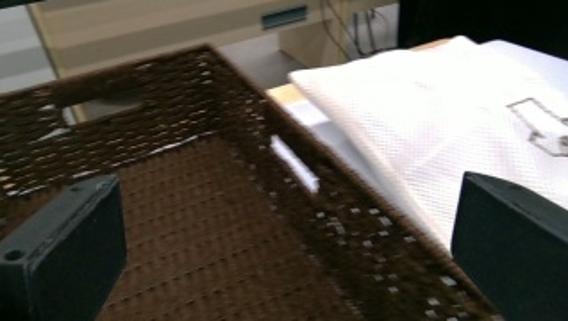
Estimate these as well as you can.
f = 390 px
Can you tell how far pixel (x=163, y=318) is from the camera?
a: 28.2 cm
b: 57.0 cm
a
What's the straight distance from pixel (x=347, y=72) over to pixel (x=350, y=209)?
a: 42.7 cm
b: 5.5 cm
c: 10.9 cm
d: 21.6 cm
d
What's the range from the camera to pixel (x=81, y=100)?
a: 65.7 cm
b: 114.0 cm
c: 21.8 cm
d: 37.8 cm
d
Between pixel (x=20, y=29) and pixel (x=81, y=100), how far is it?
a: 100.9 cm
b: 50.0 cm
a
What's the depth of pixel (x=233, y=181) in this frame?
a: 40.7 cm
b: 19.5 cm
c: 9.3 cm
a
What's the z-distance of pixel (x=552, y=266) from the camera?
a: 14.6 cm
b: 7.3 cm
b
What is the distance between pixel (x=163, y=318) and pixel (x=233, y=181), measured point to point?
a: 24.5 cm
b: 16.3 cm
b
